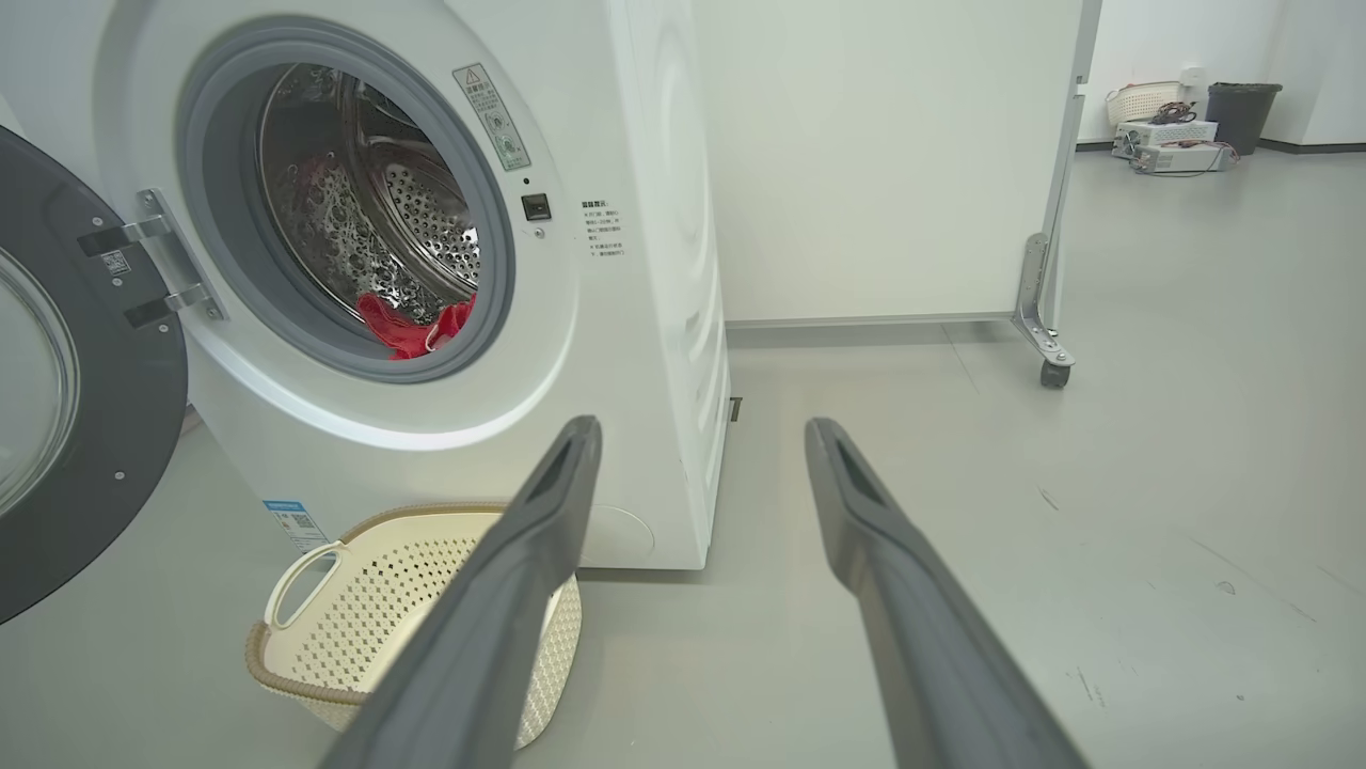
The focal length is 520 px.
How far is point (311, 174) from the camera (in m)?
0.601
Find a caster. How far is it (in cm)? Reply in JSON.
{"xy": [1054, 375], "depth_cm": 91.2}
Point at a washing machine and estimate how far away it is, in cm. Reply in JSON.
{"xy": [286, 161], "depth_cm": 56.6}
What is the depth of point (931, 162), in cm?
88.5
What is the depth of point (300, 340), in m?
0.550
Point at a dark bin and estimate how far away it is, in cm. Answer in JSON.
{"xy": [1240, 99], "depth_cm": 197.9}
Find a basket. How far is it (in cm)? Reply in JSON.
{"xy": [1136, 103], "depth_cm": 232.8}
